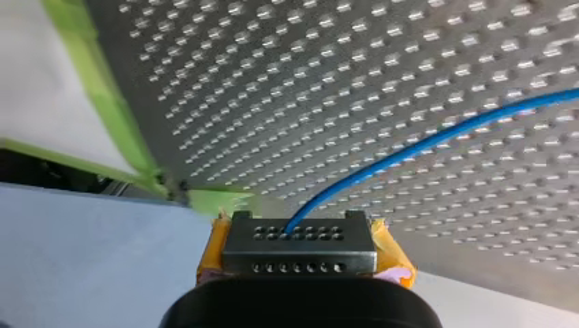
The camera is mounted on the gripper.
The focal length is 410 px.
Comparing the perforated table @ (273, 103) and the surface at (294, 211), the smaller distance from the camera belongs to the perforated table @ (273, 103).
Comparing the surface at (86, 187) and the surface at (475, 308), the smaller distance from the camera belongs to the surface at (475, 308).
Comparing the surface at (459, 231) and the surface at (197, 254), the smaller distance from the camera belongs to the surface at (459, 231).
